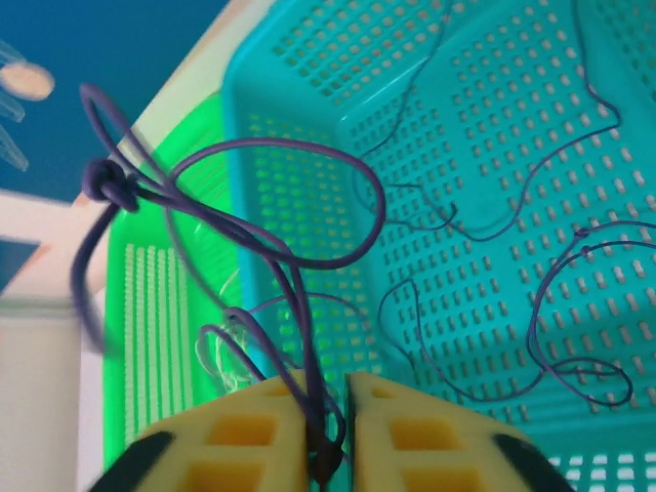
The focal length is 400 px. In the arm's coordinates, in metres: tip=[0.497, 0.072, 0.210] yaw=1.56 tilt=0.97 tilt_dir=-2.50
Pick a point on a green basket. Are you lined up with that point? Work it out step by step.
Green basket: pixel (158, 308)
Spot straight below the gripper: (547, 365)
Gap right in the image ≈ -0.388 m
Gap up in the image ≈ 0.053 m
Image right, in the arm's axes = (cos(yaw), sin(yaw)) = (cos(1.56), sin(1.56)) = (0.011, 1.000)
Image up, in the arm's axes = (-sin(yaw), cos(yaw)) = (-1.000, 0.011)
Move = gap right × image right + gap up × image up = -0.388 × (0.011, 1.000) + 0.053 × (-1.000, 0.011) = (-0.057, -0.387) m
New position = tip + move = (0.497, 0.072) + (-0.057, -0.387) = (0.440, -0.315) m
Length of the move = √((-0.057)² + (-0.387)²) = 0.391 m
Lined up (within 0.02 m)? 0.391 ≥ 0.02, so no
